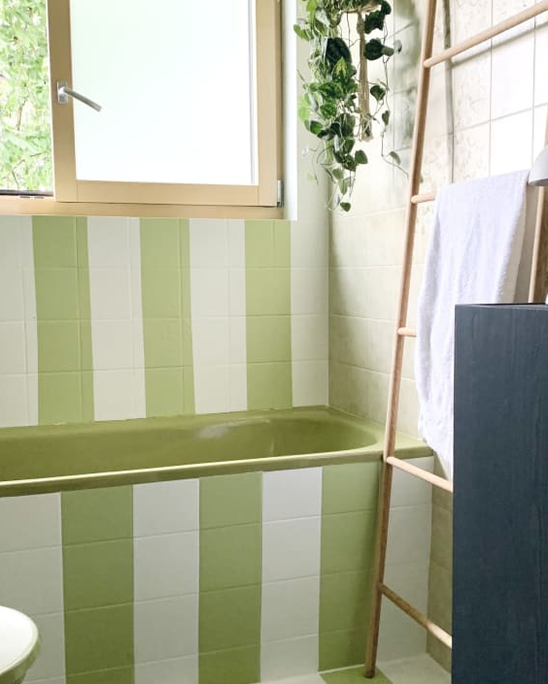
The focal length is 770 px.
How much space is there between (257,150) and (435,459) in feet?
4.38

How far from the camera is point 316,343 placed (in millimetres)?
2809

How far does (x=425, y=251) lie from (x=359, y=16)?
0.70m

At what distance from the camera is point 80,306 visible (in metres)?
2.51

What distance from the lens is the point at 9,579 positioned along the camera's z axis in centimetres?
176

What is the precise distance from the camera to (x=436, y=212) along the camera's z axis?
181cm

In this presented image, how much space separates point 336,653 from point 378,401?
2.59 feet

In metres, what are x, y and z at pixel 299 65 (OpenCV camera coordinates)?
(0.09, -0.98, 2.70)

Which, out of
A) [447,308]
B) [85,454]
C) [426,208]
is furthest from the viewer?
[85,454]

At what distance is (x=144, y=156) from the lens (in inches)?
107

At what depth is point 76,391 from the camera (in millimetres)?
2531

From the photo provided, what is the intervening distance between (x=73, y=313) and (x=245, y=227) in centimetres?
65

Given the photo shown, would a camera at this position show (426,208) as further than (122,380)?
No

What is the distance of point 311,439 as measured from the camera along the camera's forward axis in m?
2.67

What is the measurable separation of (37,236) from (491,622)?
72.6 inches

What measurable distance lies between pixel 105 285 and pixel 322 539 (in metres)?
1.12

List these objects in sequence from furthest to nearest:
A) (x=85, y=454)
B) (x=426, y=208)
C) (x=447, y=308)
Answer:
(x=85, y=454)
(x=426, y=208)
(x=447, y=308)

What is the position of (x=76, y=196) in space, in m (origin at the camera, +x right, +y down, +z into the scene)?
(-0.67, -0.49, 2.60)

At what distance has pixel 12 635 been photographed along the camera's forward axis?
111cm

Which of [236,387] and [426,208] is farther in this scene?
[236,387]

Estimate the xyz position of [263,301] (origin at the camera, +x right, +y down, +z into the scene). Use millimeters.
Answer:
(-36, -145, 2719)

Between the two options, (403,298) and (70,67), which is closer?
(403,298)

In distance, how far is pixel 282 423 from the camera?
2699 mm
